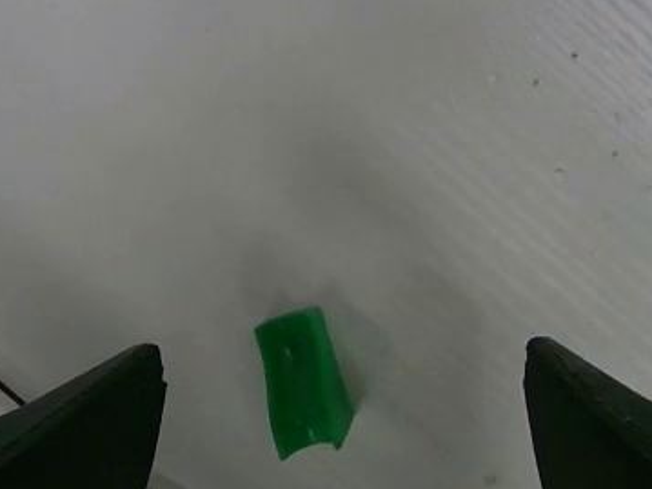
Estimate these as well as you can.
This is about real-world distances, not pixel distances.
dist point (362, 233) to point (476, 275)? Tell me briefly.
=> The distance is about 3.0 cm.
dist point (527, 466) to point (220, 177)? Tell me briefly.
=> The distance is about 10.8 cm.
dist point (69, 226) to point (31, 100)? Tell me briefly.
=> The distance is about 3.4 cm.
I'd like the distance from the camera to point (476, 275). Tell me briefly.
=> 17.5 cm, roughly.
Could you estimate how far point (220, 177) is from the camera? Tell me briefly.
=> Its depth is about 18.5 cm.
